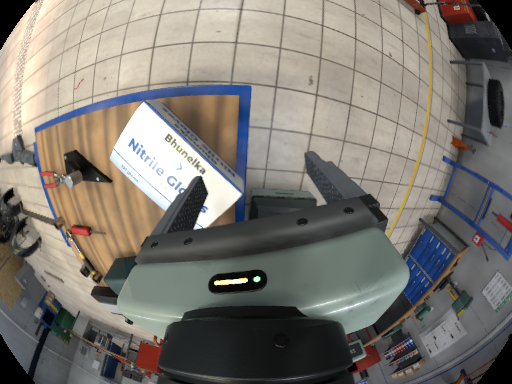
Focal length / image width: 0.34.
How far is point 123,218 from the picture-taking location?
1.129 feet

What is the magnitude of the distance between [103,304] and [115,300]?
128mm

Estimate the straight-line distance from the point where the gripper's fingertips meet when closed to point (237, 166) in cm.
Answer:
14.8

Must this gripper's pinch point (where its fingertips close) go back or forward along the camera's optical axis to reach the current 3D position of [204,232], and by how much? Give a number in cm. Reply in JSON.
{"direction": "back", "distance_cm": 10.8}

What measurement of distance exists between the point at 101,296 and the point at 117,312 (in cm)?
10.3

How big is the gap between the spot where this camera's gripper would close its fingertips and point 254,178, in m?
1.15

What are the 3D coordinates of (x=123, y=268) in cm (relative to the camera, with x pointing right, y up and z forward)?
(-35.4, -20.4, 34.6)

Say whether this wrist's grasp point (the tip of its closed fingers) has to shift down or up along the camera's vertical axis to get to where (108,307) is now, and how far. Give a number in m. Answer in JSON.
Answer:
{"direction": "down", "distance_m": 0.514}

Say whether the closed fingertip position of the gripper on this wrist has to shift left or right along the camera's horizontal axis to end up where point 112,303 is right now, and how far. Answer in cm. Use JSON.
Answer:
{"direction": "left", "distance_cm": 57.6}

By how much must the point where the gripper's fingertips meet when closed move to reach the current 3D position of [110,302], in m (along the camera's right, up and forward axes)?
(-0.594, -0.472, 0.258)

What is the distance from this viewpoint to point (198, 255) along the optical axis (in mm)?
64

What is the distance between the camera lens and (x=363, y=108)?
44.95 inches

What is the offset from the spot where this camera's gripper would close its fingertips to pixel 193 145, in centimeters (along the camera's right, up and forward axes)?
(-8.7, 4.7, 5.0)

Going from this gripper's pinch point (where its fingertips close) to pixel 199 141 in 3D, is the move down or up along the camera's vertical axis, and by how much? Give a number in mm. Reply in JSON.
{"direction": "up", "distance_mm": 62}

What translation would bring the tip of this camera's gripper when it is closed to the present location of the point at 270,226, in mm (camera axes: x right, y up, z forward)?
(8, -34, -114)

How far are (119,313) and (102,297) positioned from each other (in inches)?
4.14

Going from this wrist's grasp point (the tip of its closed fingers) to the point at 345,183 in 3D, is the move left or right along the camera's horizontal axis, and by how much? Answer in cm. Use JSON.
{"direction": "right", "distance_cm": 6.0}

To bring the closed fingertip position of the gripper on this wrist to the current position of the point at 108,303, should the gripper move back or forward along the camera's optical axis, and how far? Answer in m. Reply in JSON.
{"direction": "forward", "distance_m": 0.251}

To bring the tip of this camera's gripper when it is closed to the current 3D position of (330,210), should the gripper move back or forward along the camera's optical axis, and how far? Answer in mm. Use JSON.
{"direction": "back", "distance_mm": 115}

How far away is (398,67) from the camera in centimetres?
95.6
